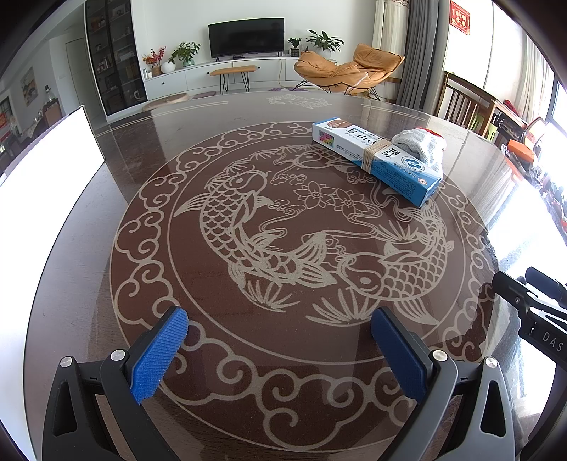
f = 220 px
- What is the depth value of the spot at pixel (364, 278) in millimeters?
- Roughly 129 mm from the viewpoint.
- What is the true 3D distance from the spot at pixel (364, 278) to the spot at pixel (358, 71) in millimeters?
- roughly 1661 mm
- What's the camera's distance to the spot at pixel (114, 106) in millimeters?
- It's 2046 mm away.
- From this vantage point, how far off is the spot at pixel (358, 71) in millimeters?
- It's about 1094 mm away.
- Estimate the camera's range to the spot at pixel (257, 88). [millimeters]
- Estimated at 2092 mm.
